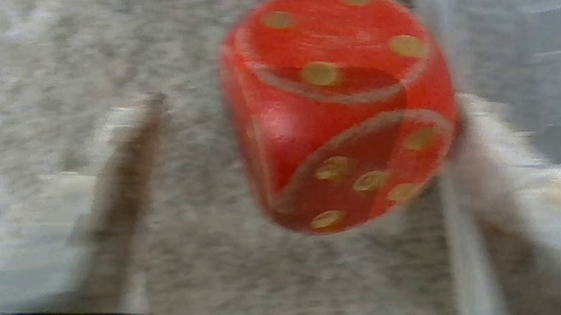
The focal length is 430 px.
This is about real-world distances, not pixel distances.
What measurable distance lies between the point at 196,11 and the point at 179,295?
0.109m

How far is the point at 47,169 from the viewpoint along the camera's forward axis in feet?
0.573

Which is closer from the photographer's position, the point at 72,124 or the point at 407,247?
the point at 407,247

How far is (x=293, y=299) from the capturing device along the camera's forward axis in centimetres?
15.9

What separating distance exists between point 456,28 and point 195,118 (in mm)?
89

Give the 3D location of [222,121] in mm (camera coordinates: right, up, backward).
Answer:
(-21, 13, -150)

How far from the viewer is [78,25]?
0.155 m

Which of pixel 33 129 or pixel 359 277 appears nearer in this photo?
pixel 359 277

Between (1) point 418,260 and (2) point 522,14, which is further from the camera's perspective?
(1) point 418,260

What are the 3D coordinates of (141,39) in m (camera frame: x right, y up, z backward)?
(-0.050, 0.042, -0.150)

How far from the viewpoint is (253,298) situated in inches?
6.43

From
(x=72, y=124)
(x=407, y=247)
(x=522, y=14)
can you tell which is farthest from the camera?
(x=72, y=124)

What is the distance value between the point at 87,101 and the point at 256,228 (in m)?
0.081

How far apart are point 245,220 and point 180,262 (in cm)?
3.4

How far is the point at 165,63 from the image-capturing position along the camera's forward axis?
150 millimetres

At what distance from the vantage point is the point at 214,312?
169 mm

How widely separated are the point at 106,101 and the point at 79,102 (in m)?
0.013

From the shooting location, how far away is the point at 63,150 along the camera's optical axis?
0.558ft

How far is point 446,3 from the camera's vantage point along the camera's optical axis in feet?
0.411

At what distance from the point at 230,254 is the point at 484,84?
0.104 metres

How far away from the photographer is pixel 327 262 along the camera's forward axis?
152mm

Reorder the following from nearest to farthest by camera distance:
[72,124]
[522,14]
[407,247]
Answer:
[522,14]
[407,247]
[72,124]

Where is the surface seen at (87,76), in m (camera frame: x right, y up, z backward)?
(-0.074, 0.031, -0.159)
